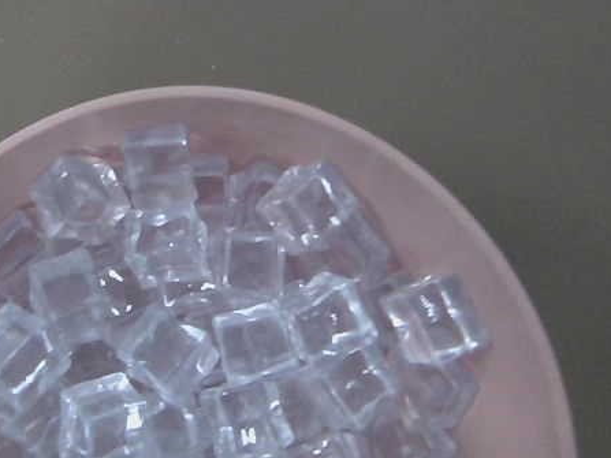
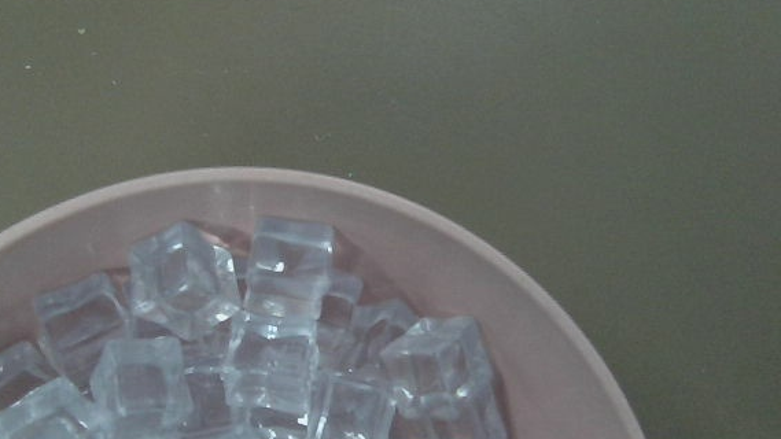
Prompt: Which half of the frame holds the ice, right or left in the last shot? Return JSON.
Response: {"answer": "left"}

